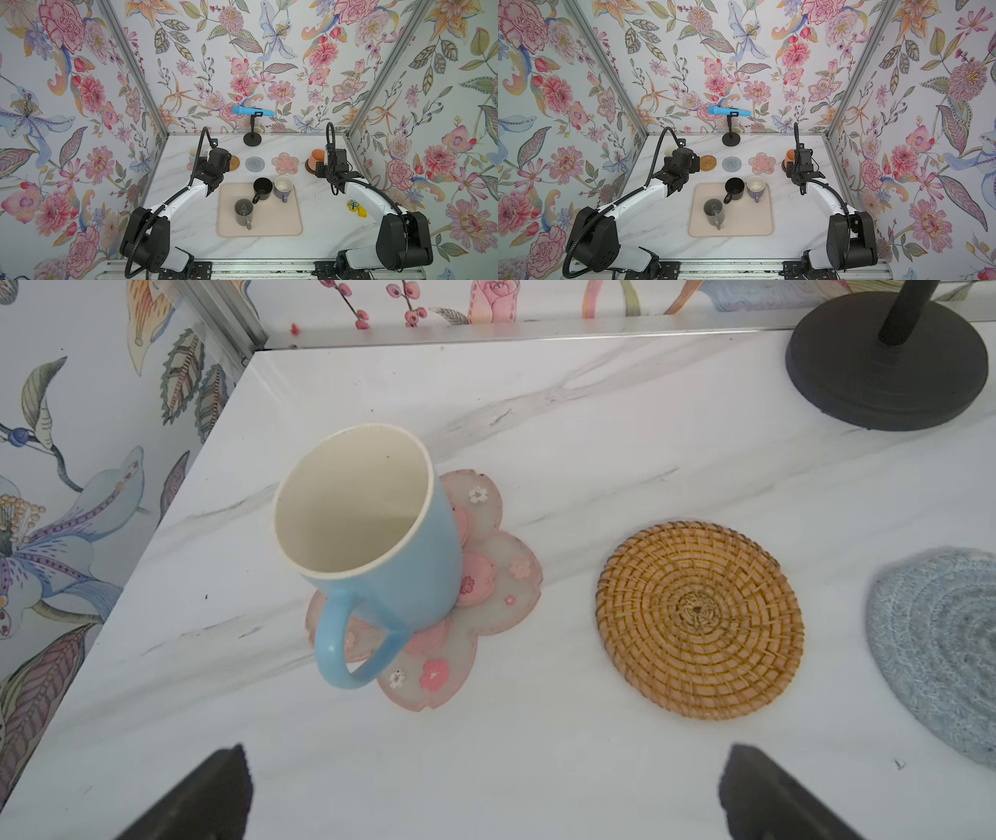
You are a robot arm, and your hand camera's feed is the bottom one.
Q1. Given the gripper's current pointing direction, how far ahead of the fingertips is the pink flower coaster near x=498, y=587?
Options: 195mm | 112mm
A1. 195mm

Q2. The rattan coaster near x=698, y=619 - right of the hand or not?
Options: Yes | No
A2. Yes

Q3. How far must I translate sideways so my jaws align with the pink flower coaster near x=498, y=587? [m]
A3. 0.011m right

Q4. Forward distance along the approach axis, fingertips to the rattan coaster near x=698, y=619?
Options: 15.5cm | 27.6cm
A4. 15.5cm

